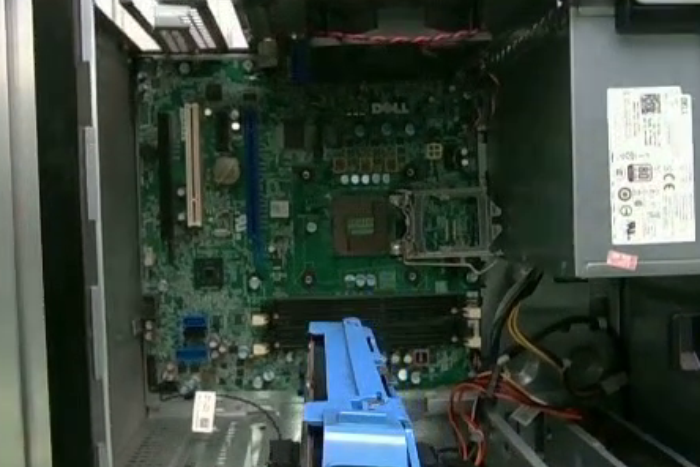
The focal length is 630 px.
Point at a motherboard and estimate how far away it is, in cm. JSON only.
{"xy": [301, 202], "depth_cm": 44.8}
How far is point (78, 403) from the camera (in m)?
0.294
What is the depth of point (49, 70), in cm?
28.9
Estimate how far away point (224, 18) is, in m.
0.365
